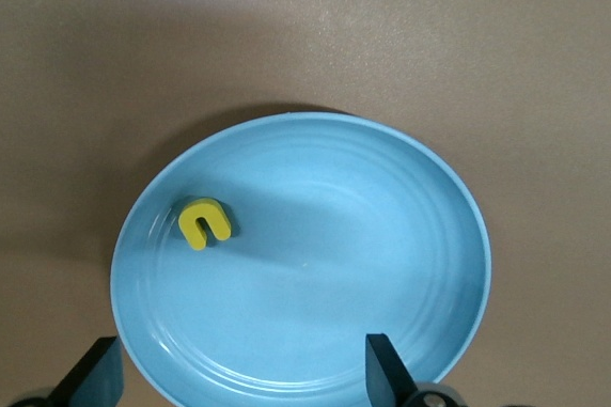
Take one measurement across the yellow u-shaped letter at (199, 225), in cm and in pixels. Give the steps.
Actual size ≈ 2.4 cm
Opposite edges: (183, 233), (225, 213)
Apparent size = √((225 - 183)² + (233 - 213)²) = 47 px
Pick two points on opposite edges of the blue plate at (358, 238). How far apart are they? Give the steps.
Actual size ≈ 19.4 cm
Opposite edges: (142, 373), (456, 174)
Apparent size = √((456 - 142)² + (373 - 174)²) = 372 px
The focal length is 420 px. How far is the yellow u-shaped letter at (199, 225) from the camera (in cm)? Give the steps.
Depth = focal length × actual size / apparent size = 420 × 2.4 / 47 = 21.4 cm
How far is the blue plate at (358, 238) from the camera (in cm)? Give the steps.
Depth = focal length × actual size / apparent size = 420 × 19.4 / 372 = 21.9 cm
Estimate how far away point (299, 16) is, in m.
0.189
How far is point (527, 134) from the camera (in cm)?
21.3
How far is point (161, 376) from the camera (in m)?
0.232
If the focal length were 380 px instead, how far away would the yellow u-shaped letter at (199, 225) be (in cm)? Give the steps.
Depth = focal length × actual size / apparent size = 380 × 2.4 / 47 = 19.4 cm
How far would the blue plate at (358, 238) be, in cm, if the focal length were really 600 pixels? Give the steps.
Depth = focal length × actual size / apparent size = 600 × 19.4 / 372 = 31.3 cm
